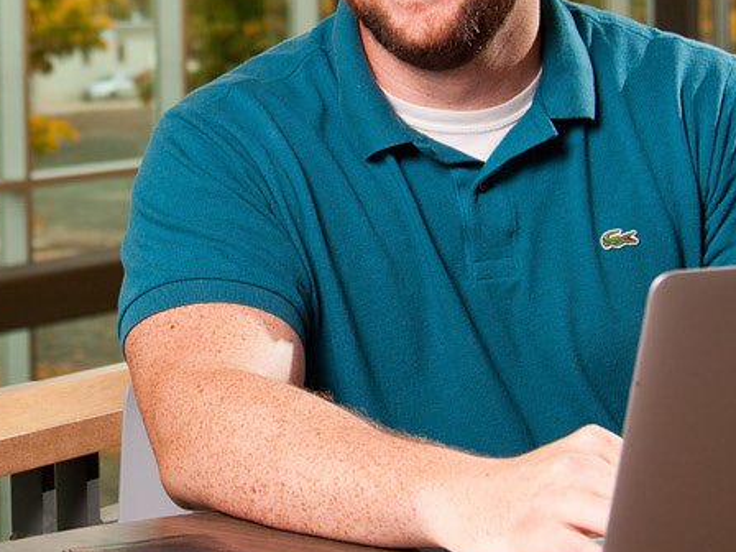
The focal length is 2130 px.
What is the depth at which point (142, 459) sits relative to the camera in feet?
5.83

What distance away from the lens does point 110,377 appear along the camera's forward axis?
2.04 meters

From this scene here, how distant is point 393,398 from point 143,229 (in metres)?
0.25

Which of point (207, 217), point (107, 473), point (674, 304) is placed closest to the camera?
point (674, 304)

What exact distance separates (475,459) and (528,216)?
1.49 feet

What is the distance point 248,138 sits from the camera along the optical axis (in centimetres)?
179

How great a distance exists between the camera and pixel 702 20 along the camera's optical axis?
564 inches

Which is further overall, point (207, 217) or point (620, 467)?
point (207, 217)

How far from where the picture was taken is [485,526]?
1308 mm

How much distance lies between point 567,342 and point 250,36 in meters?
8.93

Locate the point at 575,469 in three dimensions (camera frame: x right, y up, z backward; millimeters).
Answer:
(122, -114, -1274)

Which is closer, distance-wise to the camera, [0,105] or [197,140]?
[197,140]

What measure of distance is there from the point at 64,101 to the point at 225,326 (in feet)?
26.5

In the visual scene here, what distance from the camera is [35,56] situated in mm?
9425

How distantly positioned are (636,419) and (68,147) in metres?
8.73

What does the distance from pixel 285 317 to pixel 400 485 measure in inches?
13.9

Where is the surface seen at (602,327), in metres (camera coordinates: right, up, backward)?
(0.19, -0.04, -1.78)

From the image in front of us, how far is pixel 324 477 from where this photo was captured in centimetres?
142

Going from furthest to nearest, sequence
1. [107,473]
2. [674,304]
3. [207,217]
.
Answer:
1. [107,473]
2. [207,217]
3. [674,304]

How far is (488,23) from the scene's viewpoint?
73.2 inches

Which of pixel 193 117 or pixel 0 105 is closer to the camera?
pixel 193 117

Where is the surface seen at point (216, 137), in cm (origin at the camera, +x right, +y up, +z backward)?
(-13, 12, -179)

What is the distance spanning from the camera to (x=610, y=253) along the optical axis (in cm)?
180
